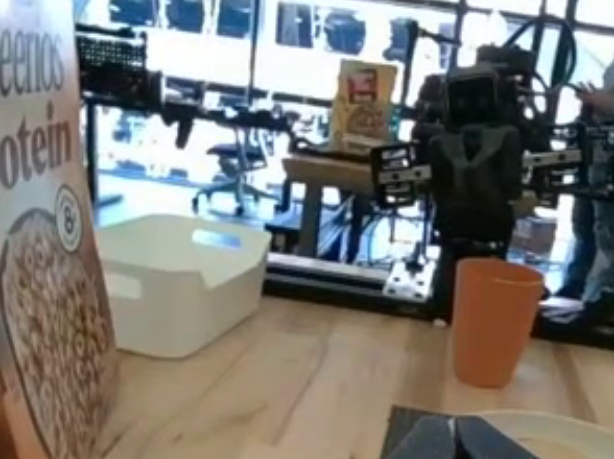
> Pushed sideways the long way to the frame's border, which border does the orange cup hit, right or left?
left
> Relative to the white container @ (161, 249), is the camera's pointing error a leftward one?
no
> Pulling the orange cup toward the side edge of the photo it's farthest from: left or right?
left
> Where would the white container @ (161, 249) land, top or bottom, once the image is given a quarter-turn counterclockwise?
bottom
